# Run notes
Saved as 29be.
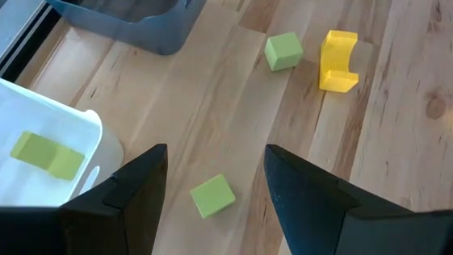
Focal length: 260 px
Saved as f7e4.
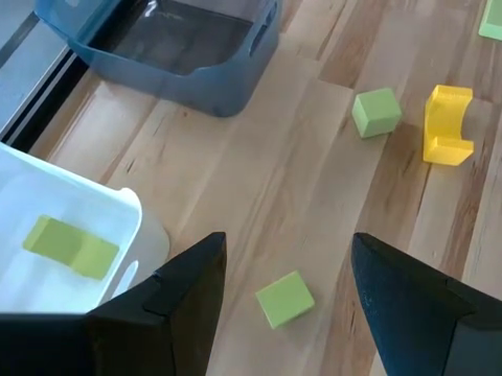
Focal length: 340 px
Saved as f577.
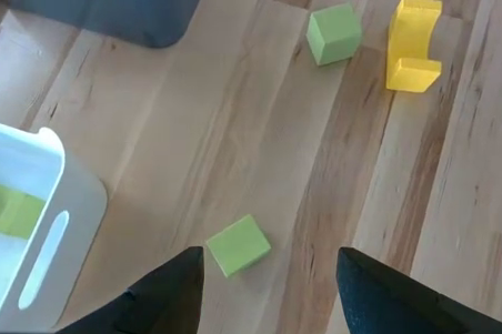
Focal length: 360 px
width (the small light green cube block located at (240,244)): 0.04 m
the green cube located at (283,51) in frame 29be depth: 0.29 m
